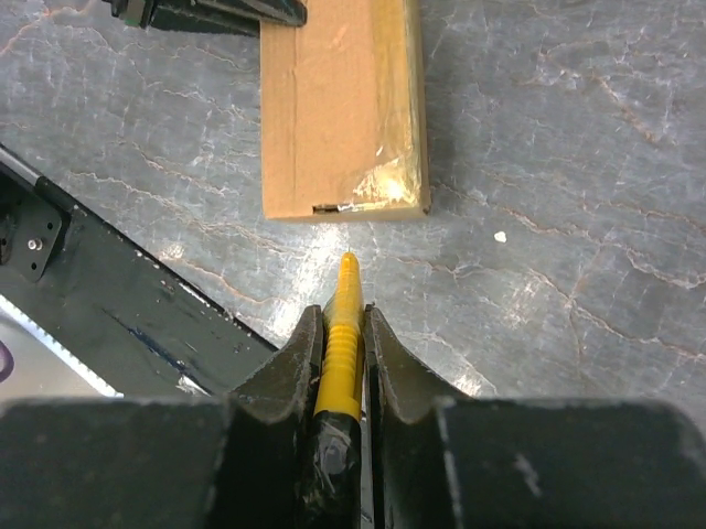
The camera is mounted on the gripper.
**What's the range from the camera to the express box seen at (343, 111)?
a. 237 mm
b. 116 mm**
a. 237 mm

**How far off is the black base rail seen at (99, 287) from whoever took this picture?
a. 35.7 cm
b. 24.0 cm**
a. 35.7 cm

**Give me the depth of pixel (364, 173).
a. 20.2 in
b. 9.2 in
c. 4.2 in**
b. 9.2 in

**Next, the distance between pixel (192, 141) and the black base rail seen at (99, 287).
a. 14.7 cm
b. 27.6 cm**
a. 14.7 cm

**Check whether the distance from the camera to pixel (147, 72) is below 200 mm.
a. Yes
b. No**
b. No

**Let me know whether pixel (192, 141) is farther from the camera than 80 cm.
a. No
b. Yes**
a. No

